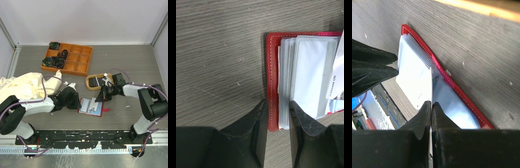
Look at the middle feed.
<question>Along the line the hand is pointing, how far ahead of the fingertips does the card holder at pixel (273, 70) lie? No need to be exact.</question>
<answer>around 2 centimetres</answer>
